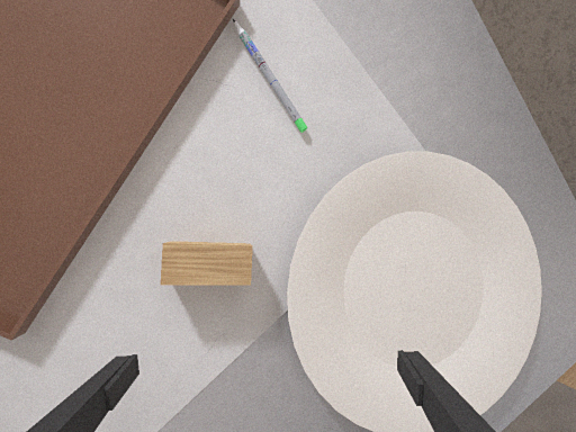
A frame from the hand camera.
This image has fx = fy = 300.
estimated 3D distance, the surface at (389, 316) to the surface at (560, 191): 9.2 in
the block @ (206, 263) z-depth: 8.4 in
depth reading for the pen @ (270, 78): 9.9 in
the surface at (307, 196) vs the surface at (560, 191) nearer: the surface at (307, 196)
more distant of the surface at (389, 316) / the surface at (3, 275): the surface at (389, 316)
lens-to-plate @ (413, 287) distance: 10.8 in
